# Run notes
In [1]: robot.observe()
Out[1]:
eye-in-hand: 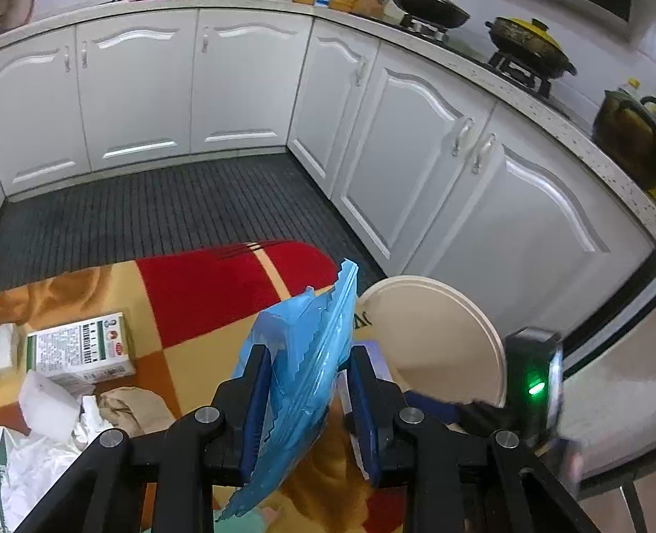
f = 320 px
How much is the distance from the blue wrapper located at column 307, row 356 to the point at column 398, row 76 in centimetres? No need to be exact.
It comes to 92 centimetres.

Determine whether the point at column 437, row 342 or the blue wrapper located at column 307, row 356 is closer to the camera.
It's the blue wrapper located at column 307, row 356.

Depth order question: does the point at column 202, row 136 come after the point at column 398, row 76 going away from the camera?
Yes

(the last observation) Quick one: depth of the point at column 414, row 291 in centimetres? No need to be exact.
I'd estimate 51 centimetres.

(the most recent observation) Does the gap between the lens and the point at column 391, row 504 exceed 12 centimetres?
Yes

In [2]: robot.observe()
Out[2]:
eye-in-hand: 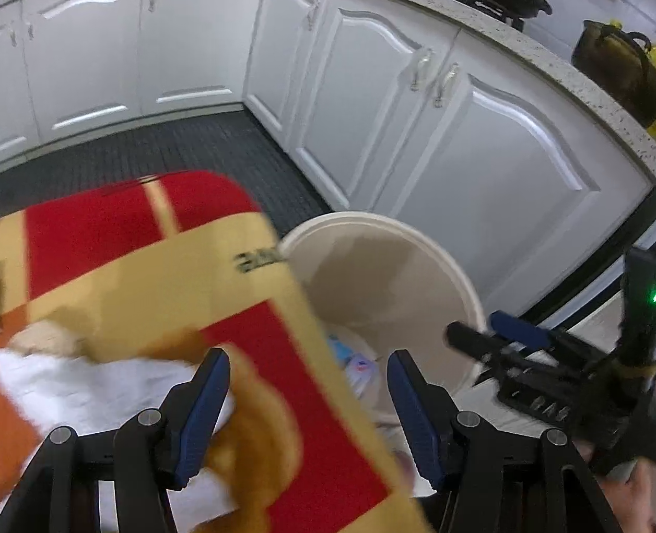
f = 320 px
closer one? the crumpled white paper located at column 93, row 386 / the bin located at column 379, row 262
Looks like the crumpled white paper.

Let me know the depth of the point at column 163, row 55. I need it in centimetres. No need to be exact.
Close to 93 centimetres.

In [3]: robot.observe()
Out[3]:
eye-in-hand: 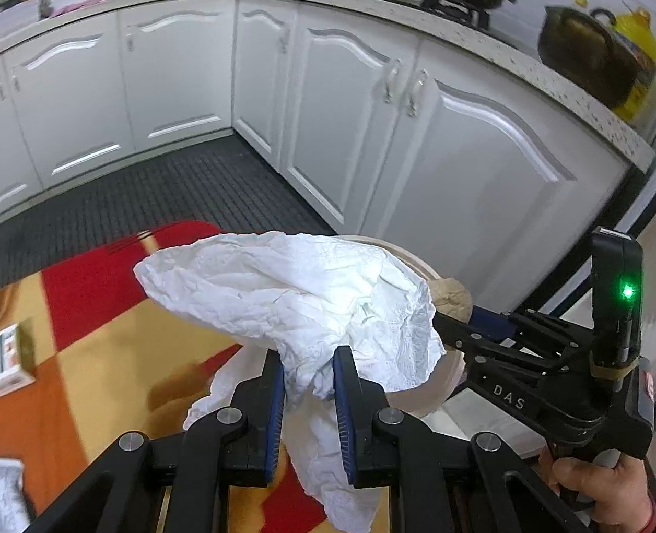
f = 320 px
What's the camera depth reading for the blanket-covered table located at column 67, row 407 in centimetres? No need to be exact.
18 centimetres, roughly.

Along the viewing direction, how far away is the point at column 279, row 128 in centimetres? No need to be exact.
Its depth is about 106 centimetres.

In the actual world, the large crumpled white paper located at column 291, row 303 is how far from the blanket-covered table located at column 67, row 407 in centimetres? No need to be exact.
23 centimetres

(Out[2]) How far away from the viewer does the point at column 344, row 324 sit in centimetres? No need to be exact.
Estimated at 59 centimetres.

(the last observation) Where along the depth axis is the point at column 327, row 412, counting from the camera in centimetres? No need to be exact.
Roughly 11 centimetres.

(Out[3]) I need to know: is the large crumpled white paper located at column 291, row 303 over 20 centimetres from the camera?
No

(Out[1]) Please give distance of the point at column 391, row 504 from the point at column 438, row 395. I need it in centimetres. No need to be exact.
Roughly 39 centimetres.

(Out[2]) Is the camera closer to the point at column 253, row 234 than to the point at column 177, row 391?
No

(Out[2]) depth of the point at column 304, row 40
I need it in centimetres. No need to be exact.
Roughly 84 centimetres from the viewpoint.

